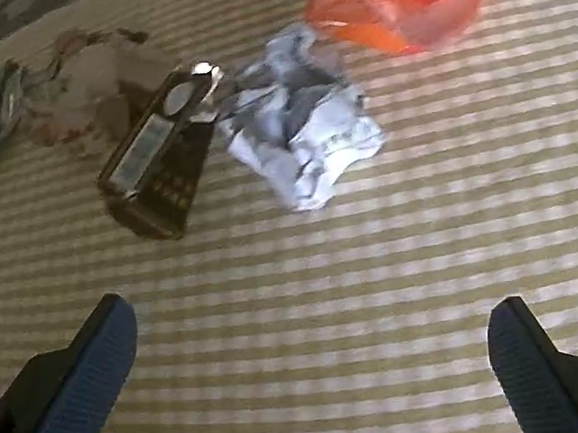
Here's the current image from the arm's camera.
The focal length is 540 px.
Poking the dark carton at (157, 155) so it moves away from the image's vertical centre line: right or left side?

Right.

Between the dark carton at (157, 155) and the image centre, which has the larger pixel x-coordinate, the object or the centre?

The centre.

